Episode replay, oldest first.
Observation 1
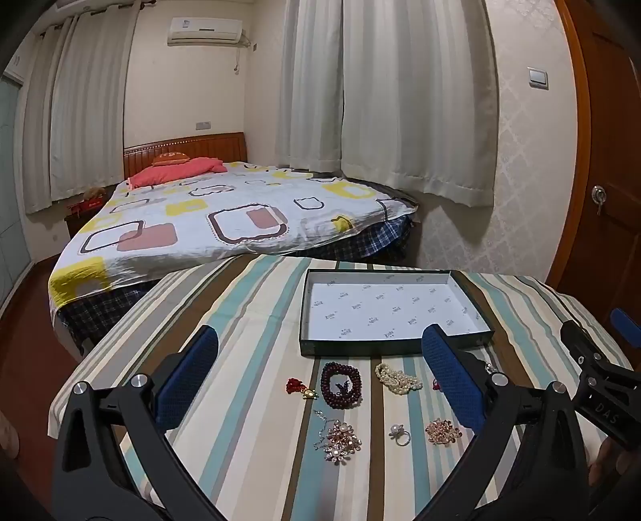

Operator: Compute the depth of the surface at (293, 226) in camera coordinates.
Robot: It's 83.8 cm away.
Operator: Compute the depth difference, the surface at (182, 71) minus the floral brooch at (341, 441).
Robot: The surface at (182, 71) is 149.4 cm farther back.
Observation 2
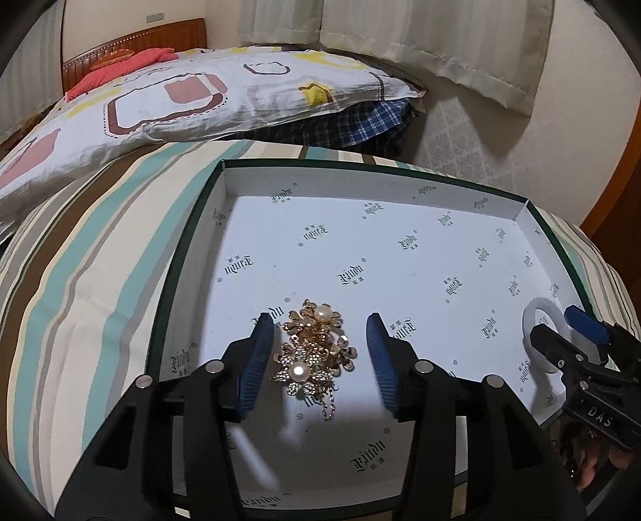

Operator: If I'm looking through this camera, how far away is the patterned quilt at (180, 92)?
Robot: Roughly 35.4 cm.
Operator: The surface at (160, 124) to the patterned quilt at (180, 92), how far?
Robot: That's roughly 12.6 cm.
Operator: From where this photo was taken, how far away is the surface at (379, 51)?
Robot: Roughly 59.5 cm from the viewpoint.
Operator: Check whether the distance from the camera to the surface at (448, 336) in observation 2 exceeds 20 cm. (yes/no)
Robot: No.
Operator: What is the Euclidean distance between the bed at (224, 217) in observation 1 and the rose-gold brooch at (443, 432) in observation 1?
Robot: That's roughly 82.0 cm.
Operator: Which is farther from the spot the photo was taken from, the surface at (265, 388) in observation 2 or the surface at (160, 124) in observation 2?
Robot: The surface at (160, 124) in observation 2 is the farther one.
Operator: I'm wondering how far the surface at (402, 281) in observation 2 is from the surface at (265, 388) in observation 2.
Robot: Roughly 10.8 cm.
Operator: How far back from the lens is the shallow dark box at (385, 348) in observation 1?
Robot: Around 33.3 cm.
